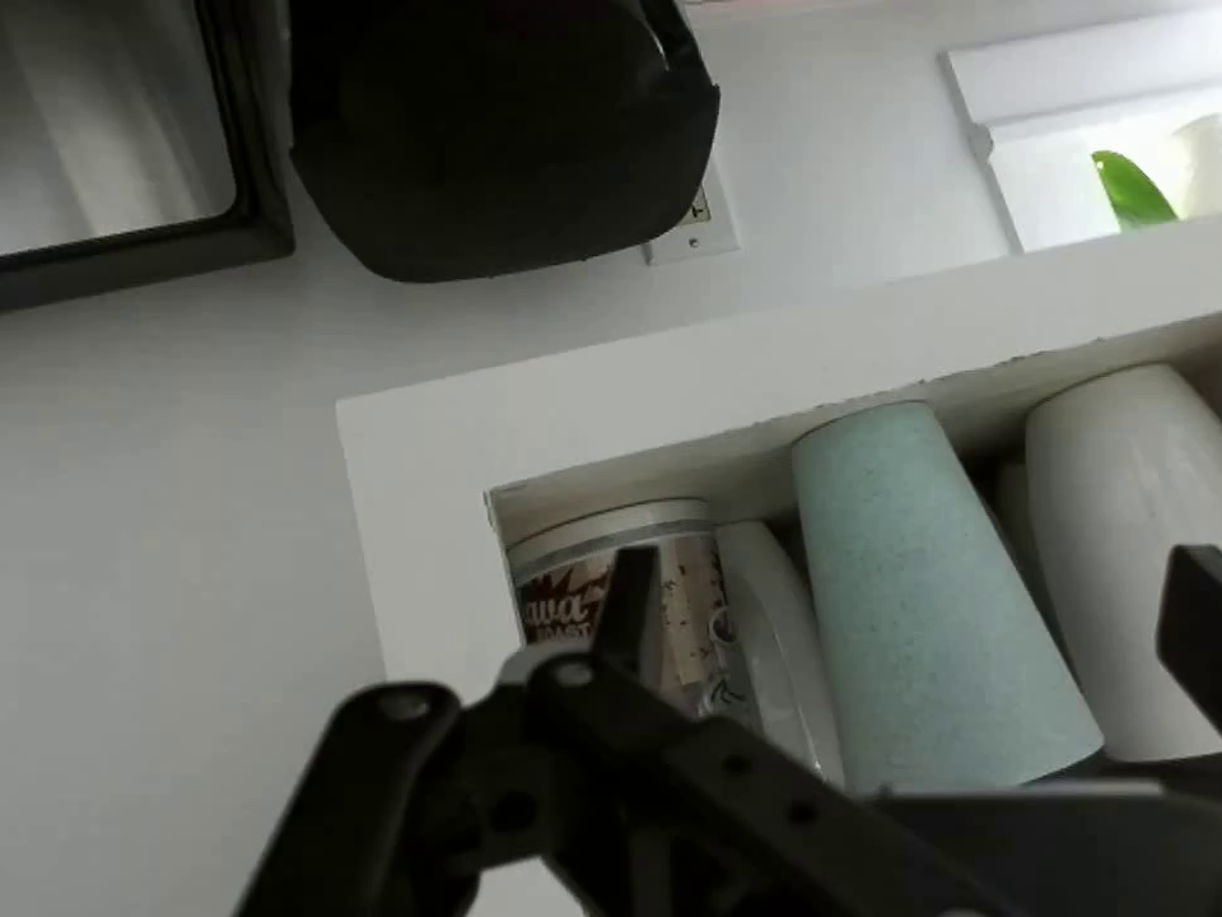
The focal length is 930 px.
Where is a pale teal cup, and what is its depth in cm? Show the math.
Location: (922, 599)
Opposite edges: (822, 651), (1014, 565)
Size in the image = √((1014 - 822)² + (651 - 565)²) = 210 px
Actual size ≈ 6.9 cm
Depth = focal length × actual size / size in the image = 930 × 6.9 / 210 = 30.6 cm
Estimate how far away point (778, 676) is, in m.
0.41
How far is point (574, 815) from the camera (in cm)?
11.5
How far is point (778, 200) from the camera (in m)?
0.68
